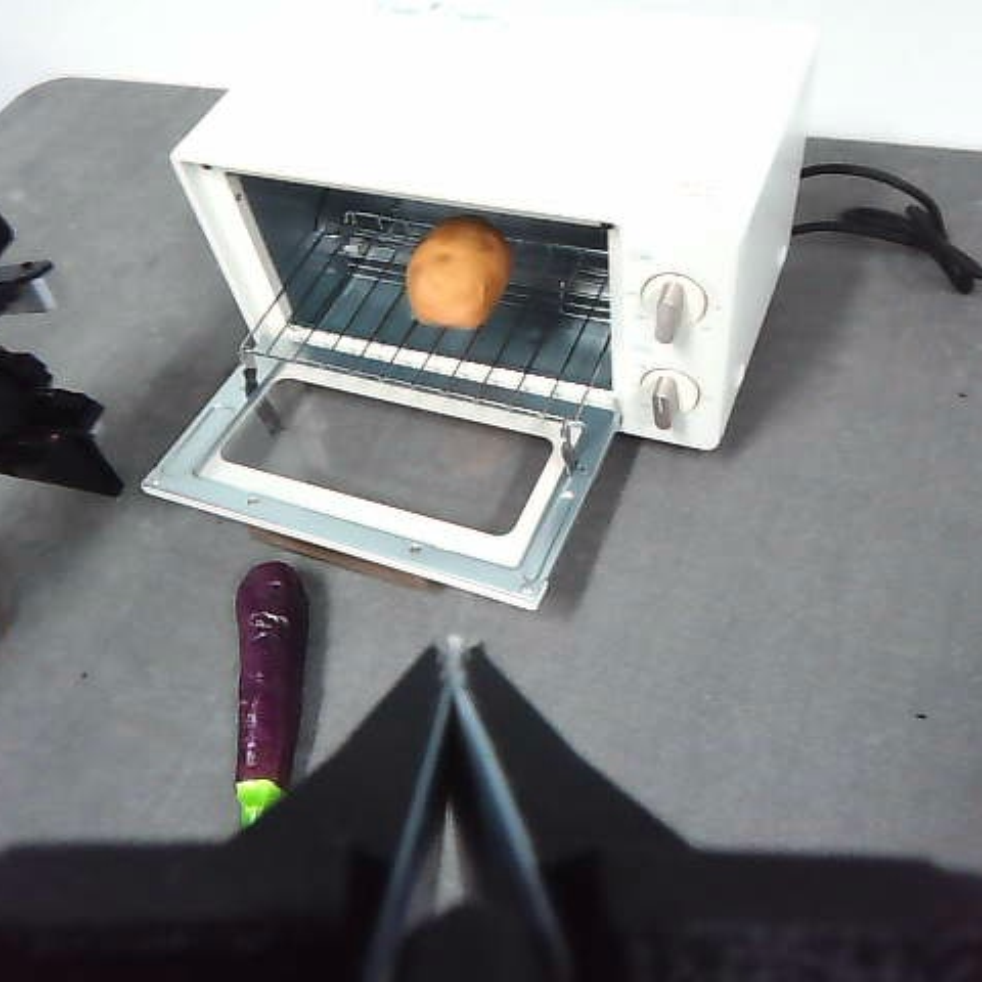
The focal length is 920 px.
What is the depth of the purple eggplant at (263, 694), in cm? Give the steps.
Real span: about 3.6 cm
Edges: (240, 694), (301, 694)
Span in pixels = 301 - 240 = 61 px
Distance from the camera = focal length * real span / span in pixels = 920 * 3.6 / 61 = 54.3 cm
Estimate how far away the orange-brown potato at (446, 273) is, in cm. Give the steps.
Real span: about 6.8 cm
Edges: (408, 273), (510, 273)
Span in pixels = 510 - 408 = 102 px
Distance from the camera = focal length * real span / span in pixels = 920 * 6.8 / 102 = 61.3 cm
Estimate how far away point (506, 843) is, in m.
0.086
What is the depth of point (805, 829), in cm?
48.9
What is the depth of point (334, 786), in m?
0.089
